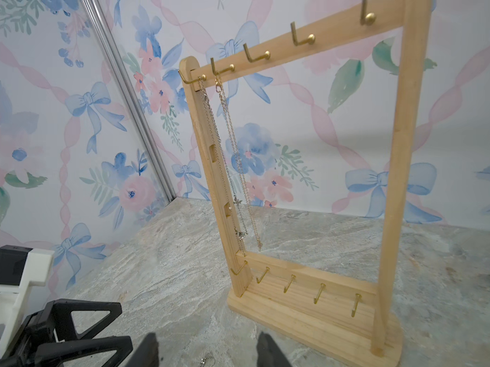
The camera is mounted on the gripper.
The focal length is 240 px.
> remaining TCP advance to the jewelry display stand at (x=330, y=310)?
19.7 centimetres.
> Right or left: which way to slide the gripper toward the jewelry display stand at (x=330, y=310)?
Right.
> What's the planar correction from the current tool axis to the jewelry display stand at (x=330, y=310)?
Right 17.9 centimetres; down 20.0 centimetres.
